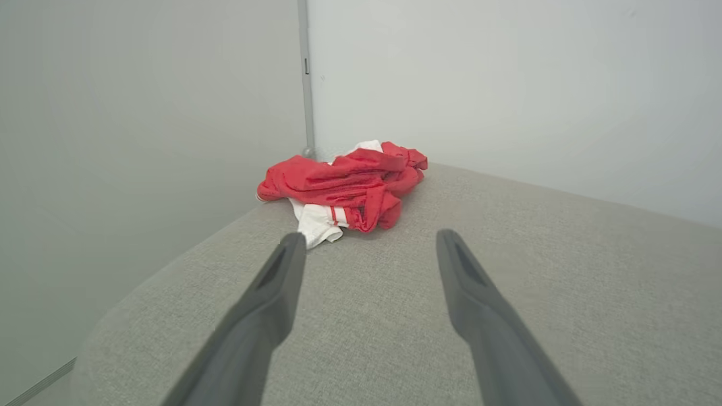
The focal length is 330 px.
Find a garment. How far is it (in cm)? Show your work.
Position in the image: (359, 185)
Edges: (337, 157), (354, 228)
Apparent size = √((354 − 337)² + (228 − 157)²) = 73 px
Actual size ≈ 7.7 cm
Distance = focal length × actual size / apparent size = 330 × 7.7 / 73 = 34.8 cm
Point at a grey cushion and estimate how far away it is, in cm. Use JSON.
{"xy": [668, 304], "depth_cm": 27.6}
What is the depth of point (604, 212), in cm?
42.5
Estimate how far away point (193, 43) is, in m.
0.55
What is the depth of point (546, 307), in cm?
27.0
